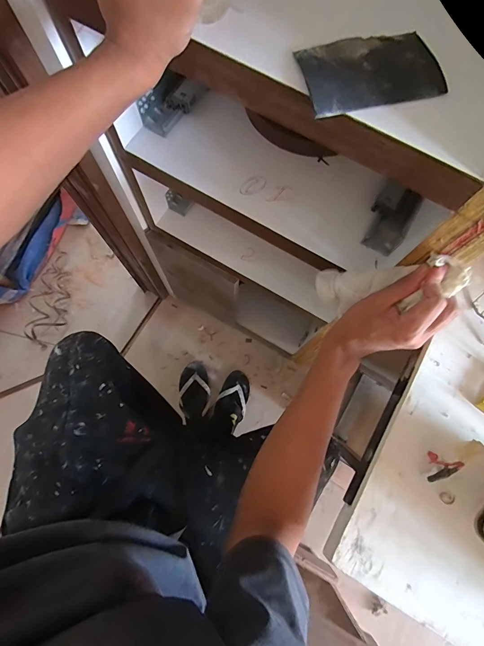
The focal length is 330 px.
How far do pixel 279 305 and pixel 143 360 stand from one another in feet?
1.638

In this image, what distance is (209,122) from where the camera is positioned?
1.670 ft

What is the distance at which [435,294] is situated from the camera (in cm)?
34.0

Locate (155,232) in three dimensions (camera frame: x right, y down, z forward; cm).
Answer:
(-19.4, -20.3, 73.8)

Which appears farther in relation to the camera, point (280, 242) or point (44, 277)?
point (44, 277)

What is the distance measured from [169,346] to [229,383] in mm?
249

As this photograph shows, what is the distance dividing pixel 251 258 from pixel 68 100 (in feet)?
1.558

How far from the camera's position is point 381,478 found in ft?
1.125

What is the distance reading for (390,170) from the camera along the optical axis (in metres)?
0.289

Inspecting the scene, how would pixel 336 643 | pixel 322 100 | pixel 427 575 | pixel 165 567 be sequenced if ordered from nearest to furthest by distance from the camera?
pixel 322 100 < pixel 427 575 < pixel 165 567 < pixel 336 643

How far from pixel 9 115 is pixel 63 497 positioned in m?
0.519

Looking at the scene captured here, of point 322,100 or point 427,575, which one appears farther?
point 427,575

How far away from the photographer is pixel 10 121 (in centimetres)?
22.9

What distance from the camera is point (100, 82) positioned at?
0.848ft

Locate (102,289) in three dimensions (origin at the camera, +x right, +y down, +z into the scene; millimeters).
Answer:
(-503, -121, 1192)

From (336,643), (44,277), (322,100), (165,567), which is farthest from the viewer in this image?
(44,277)

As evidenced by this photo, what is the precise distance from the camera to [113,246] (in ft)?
2.766

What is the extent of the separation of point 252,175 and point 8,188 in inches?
13.41

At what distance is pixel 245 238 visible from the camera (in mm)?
694

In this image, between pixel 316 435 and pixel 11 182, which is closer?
pixel 11 182

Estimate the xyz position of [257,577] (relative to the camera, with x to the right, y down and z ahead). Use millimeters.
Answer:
(13, 224, 290)

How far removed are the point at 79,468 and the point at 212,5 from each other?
61.4 cm

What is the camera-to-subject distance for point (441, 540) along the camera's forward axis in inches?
13.12
